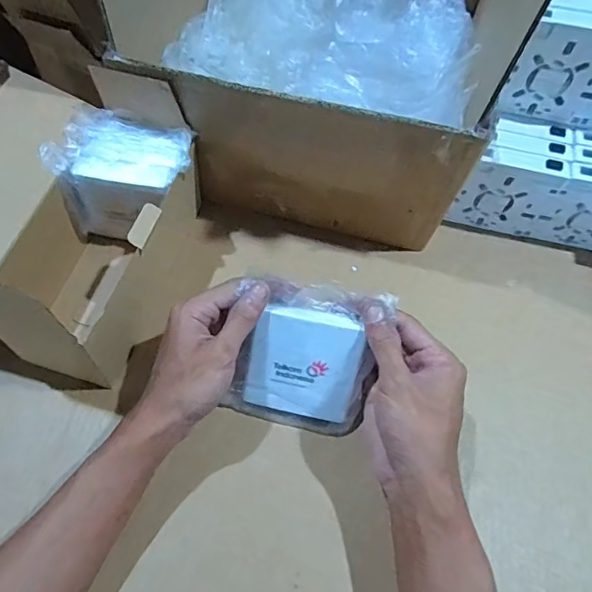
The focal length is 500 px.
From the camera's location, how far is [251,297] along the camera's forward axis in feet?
1.19

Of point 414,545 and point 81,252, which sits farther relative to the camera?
point 81,252

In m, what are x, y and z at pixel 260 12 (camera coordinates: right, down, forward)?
(-0.041, -0.290, 0.511)

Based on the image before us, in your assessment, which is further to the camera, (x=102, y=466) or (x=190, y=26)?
(x=190, y=26)

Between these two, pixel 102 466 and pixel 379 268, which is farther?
pixel 379 268

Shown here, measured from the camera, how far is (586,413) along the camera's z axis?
0.45 metres

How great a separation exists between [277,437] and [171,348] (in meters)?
0.12

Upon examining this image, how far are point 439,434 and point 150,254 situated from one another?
0.29 meters

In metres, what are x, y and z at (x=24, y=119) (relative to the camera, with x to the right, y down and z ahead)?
(-0.249, -0.160, 0.425)

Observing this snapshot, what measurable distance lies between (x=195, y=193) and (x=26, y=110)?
0.559 feet

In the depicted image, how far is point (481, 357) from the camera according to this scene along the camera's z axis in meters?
0.46

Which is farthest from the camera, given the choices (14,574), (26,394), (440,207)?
(440,207)

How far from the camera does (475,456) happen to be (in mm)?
422

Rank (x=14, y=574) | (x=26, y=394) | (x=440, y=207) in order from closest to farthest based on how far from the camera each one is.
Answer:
1. (x=14, y=574)
2. (x=26, y=394)
3. (x=440, y=207)

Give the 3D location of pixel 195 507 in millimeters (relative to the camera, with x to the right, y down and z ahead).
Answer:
(-80, 162, 371)

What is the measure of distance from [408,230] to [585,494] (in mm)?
257

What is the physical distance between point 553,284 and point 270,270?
0.27 metres

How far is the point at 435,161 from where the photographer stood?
15.85 inches

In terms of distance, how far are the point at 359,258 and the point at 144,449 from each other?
27.6 centimetres

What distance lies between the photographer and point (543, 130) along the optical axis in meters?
0.48

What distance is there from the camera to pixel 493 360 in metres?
0.46

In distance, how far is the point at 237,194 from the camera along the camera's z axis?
480mm

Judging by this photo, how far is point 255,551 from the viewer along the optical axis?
14.39 inches
